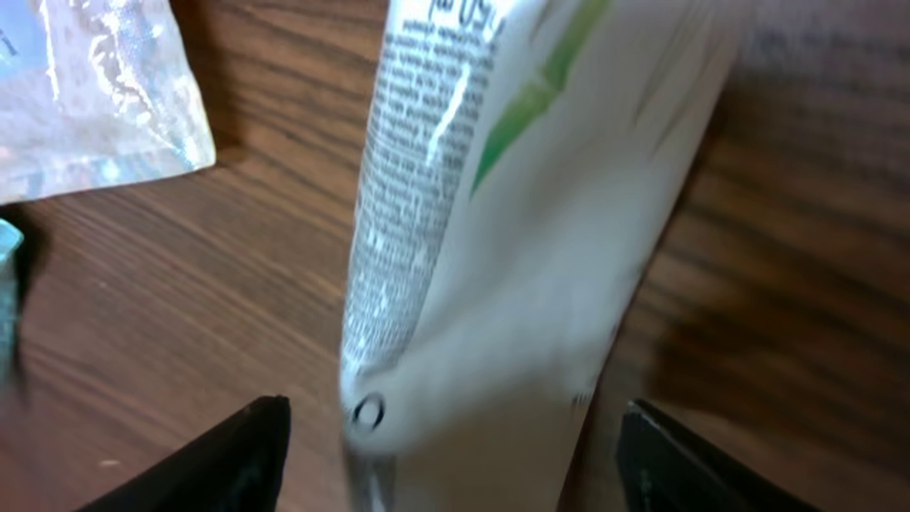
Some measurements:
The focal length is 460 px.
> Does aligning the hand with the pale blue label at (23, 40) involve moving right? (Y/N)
N
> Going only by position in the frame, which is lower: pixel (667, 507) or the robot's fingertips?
pixel (667, 507)
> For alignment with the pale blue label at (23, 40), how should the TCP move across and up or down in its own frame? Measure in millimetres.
left: 118 millimetres / up: 72 millimetres
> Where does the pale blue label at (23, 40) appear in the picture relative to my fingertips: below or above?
above
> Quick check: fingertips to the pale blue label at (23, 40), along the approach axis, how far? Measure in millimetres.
about 67 millimetres
